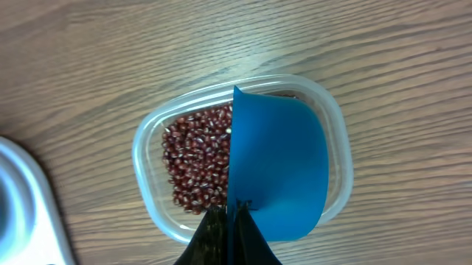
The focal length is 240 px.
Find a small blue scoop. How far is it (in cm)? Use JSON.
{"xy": [279, 164], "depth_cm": 10.2}
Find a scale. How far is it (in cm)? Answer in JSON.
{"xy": [35, 245], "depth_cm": 26.6}
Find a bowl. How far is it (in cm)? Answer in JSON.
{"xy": [178, 223], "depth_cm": 19.6}
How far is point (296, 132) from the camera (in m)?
0.11
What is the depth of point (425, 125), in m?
0.23
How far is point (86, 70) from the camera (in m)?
0.25
